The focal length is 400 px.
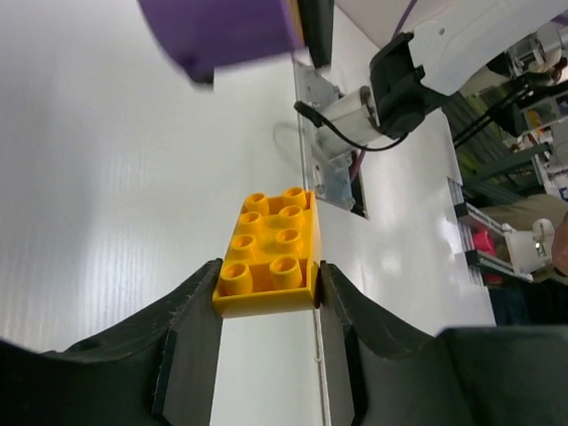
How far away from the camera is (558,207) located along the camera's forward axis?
151.2cm

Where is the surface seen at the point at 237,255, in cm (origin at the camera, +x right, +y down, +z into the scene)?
(-1.6, 1.4, 13.5)

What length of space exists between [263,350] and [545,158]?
348.3cm

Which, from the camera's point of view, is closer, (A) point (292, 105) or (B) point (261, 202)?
(B) point (261, 202)

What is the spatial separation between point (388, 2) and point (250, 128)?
443mm

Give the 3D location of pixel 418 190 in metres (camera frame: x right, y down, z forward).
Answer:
(0.251, -0.041, 0.733)

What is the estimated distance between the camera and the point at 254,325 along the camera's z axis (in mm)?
347

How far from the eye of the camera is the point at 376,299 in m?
0.505

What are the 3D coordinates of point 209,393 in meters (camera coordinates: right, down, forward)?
(-0.022, 0.054, 0.116)

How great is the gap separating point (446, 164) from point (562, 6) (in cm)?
61.4

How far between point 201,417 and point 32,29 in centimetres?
29.8

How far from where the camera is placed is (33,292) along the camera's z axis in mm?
232

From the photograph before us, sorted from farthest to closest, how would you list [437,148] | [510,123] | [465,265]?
1. [510,123]
2. [437,148]
3. [465,265]

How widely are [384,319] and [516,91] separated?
4.905 meters

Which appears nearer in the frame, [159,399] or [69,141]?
[159,399]

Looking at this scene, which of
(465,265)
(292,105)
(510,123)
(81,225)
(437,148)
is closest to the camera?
(81,225)

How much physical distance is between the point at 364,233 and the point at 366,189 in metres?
0.077

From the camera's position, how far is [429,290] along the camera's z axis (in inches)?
25.11

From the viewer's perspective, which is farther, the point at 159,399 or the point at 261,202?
the point at 261,202

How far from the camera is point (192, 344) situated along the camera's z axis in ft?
0.319

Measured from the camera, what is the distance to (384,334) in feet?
0.256

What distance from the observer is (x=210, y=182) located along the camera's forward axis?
0.362 metres

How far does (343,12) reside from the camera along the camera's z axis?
70.6cm
